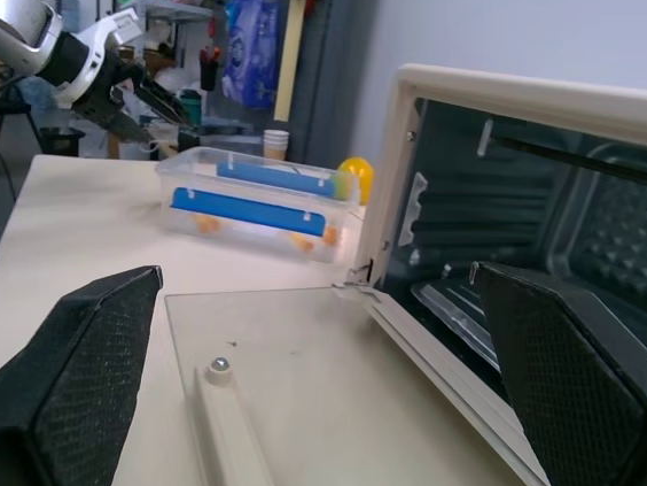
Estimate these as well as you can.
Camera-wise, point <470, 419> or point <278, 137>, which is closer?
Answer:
point <470, 419>
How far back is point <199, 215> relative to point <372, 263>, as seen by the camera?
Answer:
102 millimeters
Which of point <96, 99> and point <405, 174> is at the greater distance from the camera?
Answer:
point <96, 99>
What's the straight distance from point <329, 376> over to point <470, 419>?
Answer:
97 millimeters
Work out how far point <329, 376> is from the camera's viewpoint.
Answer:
301 millimeters
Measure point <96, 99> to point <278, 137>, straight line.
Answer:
728 millimeters
